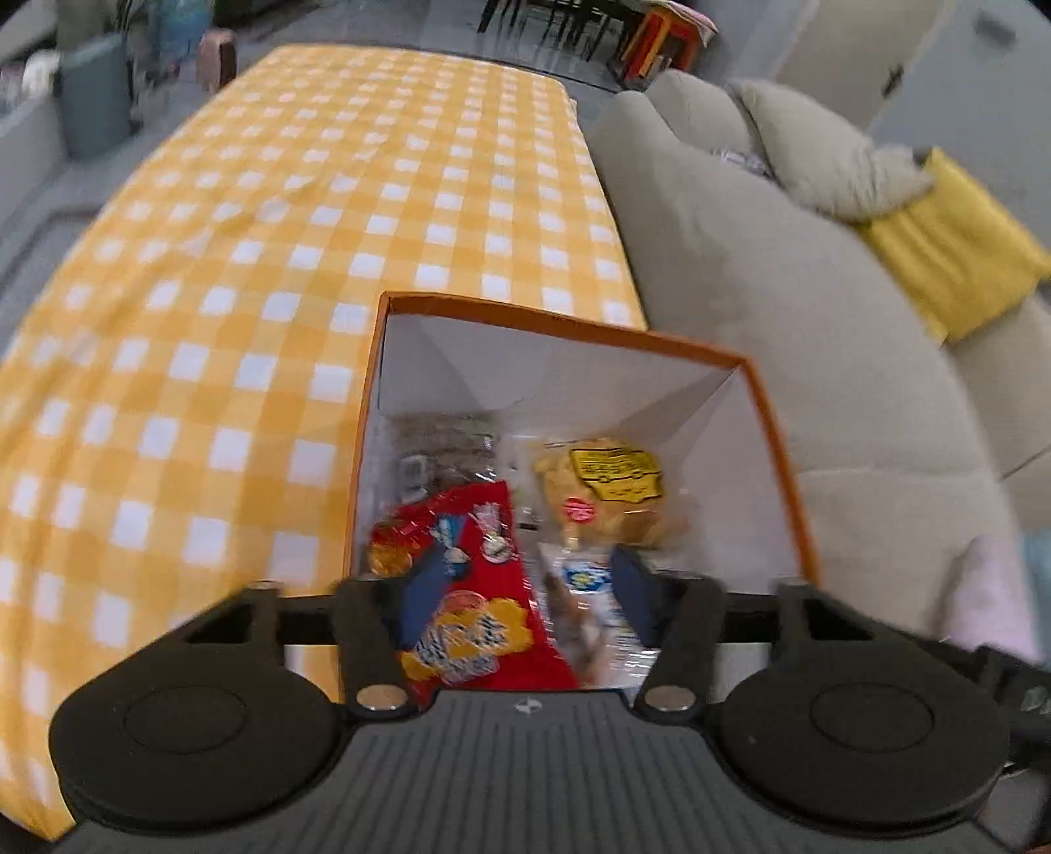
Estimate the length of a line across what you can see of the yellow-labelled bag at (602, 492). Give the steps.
True size ≈ 7.2 cm
Opposite edges: (543, 494), (665, 491)
Apparent size = √((665 − 543)² + (494 − 491)²) = 122 px
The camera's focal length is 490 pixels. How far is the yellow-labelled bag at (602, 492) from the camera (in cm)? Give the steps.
Depth = focal length × true size ÷ apparent size = 490 × 7.2 ÷ 122 = 28.9 cm
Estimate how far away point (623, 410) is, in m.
0.300
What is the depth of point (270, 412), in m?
0.279
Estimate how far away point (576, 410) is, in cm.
29.6
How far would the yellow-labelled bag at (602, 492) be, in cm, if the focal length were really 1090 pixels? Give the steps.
Depth = focal length × true size ÷ apparent size = 1090 × 7.2 ÷ 122 = 64.3 cm
